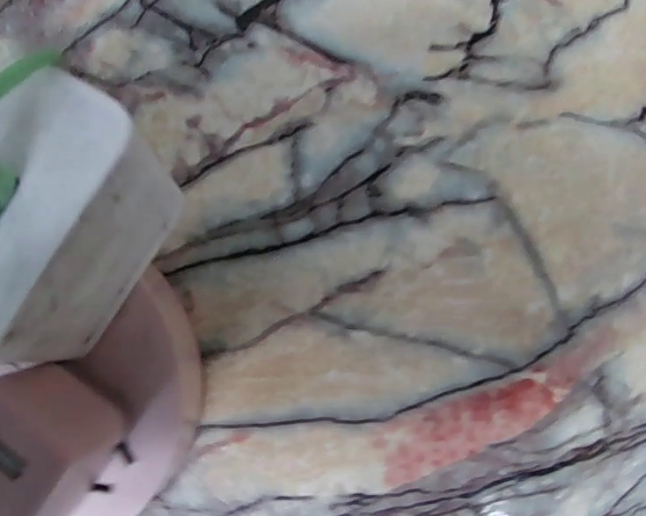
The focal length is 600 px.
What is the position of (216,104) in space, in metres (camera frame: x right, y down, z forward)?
(-0.033, -0.048, 0.179)

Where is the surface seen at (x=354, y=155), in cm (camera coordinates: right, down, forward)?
(1.0, -3.1, 18.0)

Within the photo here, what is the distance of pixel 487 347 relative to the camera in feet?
0.58

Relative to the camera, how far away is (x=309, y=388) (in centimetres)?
17.4

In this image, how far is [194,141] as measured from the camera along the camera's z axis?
178mm

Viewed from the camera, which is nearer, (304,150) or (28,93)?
(28,93)

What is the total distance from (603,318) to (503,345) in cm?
3.9

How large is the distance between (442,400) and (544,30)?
0.13 meters

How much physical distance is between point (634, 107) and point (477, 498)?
0.14 meters

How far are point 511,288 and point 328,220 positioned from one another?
62 millimetres

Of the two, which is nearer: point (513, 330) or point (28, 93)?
point (28, 93)

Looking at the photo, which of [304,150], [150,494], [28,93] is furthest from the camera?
[304,150]

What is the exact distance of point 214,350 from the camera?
17.3 cm

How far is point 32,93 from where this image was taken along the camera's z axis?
0.10 metres

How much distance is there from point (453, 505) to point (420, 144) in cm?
11.3

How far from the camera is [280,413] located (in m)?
0.17

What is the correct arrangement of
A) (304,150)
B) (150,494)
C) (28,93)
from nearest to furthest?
(28,93)
(150,494)
(304,150)

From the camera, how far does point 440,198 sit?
0.590 feet

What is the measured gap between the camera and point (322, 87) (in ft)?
0.59

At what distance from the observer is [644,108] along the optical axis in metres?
0.19

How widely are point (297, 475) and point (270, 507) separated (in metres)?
0.01

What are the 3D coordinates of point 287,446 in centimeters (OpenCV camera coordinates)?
(-0.9, 5.7, 17.2)

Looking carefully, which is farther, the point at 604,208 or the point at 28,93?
the point at 604,208
